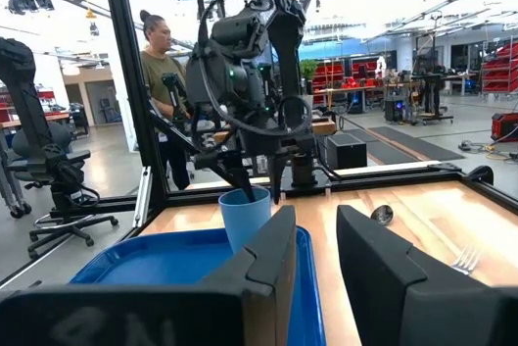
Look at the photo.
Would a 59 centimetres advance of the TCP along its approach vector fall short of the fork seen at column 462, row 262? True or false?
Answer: false
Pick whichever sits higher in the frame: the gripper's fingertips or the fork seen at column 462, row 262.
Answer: the gripper's fingertips
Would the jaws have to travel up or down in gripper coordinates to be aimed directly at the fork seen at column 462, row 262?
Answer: down
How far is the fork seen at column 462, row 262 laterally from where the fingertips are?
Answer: right: 8.9 inches
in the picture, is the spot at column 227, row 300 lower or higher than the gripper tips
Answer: lower
